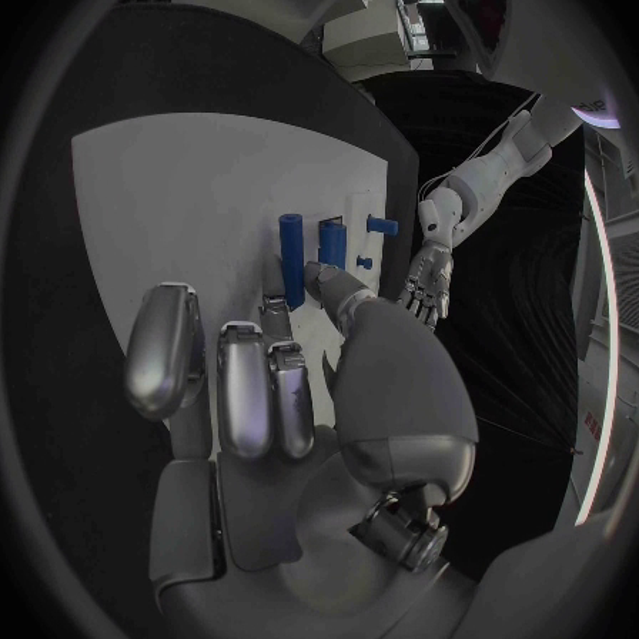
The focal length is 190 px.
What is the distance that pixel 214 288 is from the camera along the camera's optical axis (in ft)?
0.356

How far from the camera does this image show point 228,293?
0.118 metres

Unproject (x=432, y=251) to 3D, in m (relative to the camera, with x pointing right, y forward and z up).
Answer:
(0.245, 0.363, 0.116)

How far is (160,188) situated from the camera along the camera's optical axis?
6.7cm

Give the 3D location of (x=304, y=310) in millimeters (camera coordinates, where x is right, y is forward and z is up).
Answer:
(-15, 194, 8)

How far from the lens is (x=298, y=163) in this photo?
0.451 feet

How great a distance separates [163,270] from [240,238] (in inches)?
2.03

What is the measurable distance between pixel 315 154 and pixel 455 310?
913 millimetres

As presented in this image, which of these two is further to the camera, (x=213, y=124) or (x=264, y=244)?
(x=264, y=244)

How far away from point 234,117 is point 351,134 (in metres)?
0.159

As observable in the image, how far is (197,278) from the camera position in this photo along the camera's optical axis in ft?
0.320

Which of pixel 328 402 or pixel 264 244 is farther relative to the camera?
pixel 328 402

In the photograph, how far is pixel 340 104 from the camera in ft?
0.525

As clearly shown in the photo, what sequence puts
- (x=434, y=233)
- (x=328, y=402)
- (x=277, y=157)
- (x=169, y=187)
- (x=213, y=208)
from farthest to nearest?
(x=434, y=233) → (x=328, y=402) → (x=277, y=157) → (x=213, y=208) → (x=169, y=187)

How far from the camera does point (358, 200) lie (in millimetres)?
222

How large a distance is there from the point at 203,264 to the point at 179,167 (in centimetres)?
4.7

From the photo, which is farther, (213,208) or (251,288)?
(251,288)

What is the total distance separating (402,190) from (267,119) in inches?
16.27

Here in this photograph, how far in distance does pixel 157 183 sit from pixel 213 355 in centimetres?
9.1

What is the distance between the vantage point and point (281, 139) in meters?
0.118

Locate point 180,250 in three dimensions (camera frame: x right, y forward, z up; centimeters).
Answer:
(-7.5, 8.5, 3.0)

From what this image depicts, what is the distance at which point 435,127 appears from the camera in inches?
34.29

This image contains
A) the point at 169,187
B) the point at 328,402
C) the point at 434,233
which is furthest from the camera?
the point at 434,233
